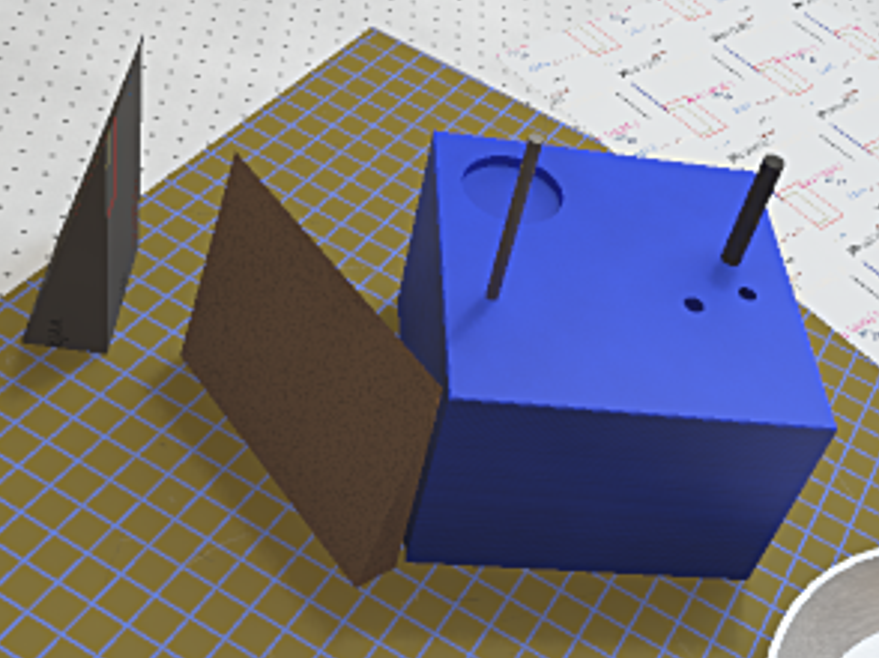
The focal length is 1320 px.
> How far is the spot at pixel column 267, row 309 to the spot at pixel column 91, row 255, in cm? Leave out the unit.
5.9
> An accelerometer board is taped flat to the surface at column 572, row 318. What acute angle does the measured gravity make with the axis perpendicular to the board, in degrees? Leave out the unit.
0
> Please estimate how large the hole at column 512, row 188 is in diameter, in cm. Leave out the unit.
3.3
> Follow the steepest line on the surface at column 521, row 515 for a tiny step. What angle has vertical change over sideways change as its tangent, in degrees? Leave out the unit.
90
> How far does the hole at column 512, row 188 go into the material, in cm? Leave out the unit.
0.4
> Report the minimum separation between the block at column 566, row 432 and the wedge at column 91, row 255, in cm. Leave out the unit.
9.5
